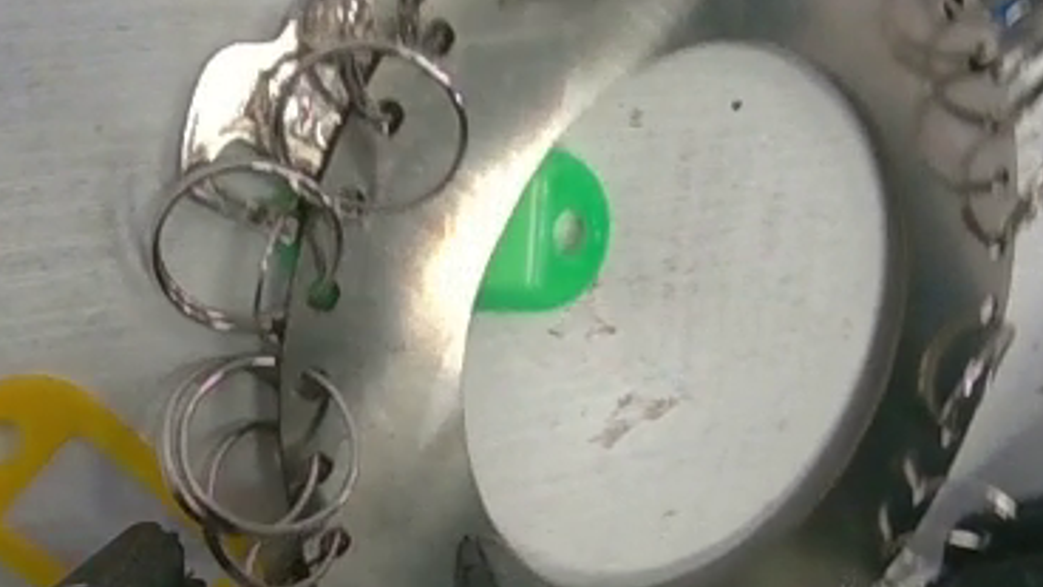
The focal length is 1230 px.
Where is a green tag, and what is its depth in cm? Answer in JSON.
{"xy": [554, 242], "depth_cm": 17.1}
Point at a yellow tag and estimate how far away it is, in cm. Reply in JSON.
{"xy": [26, 412], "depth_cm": 14.6}
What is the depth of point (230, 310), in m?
0.154
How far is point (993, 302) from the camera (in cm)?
21.5
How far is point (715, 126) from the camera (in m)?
0.180
